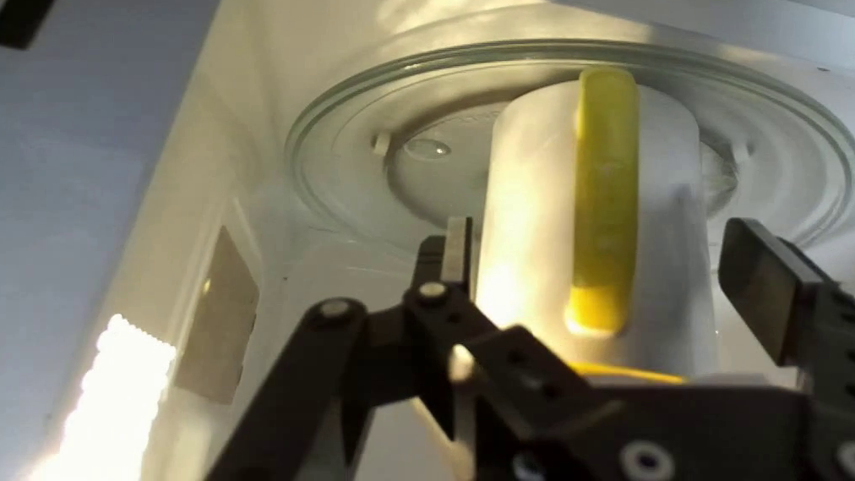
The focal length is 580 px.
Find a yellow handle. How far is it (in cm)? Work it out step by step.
Pixel: (607, 114)
Edges: (575, 199), (637, 202)
Size in pixels = √((637 − 575)² + (202 − 199)²) = 62 px
Real size ≈ 1.7 cm
Distance = focal length × real size ÷ size in pixels = 580 × 1.7 ÷ 62 = 15.9 cm
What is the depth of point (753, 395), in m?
0.09
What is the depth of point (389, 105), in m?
0.23
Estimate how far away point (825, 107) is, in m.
0.20
